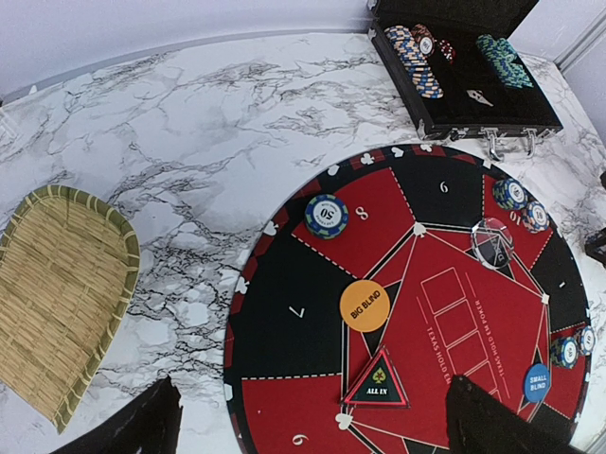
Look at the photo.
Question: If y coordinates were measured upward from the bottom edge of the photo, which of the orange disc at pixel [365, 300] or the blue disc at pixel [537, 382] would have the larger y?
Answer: the orange disc

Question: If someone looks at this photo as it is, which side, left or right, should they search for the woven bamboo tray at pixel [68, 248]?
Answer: left

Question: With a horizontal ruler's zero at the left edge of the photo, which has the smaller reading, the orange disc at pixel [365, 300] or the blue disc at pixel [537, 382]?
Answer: the orange disc

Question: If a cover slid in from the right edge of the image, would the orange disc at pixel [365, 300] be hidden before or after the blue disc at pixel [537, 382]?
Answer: after

